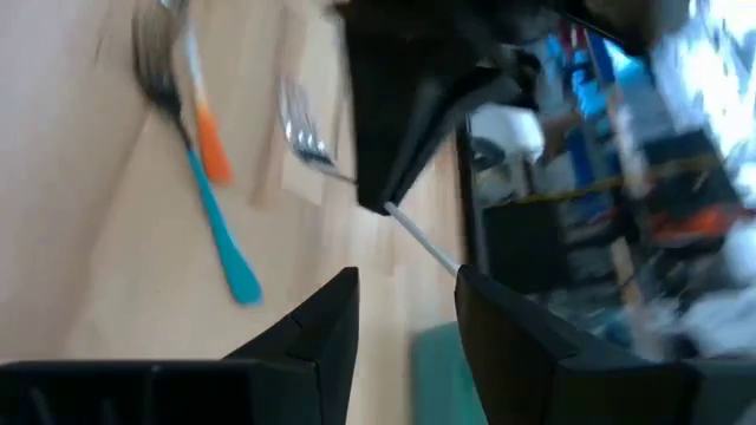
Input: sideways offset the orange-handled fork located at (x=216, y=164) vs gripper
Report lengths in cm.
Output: Left: 10.9 cm
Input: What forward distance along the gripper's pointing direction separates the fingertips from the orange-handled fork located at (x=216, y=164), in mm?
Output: 137 mm
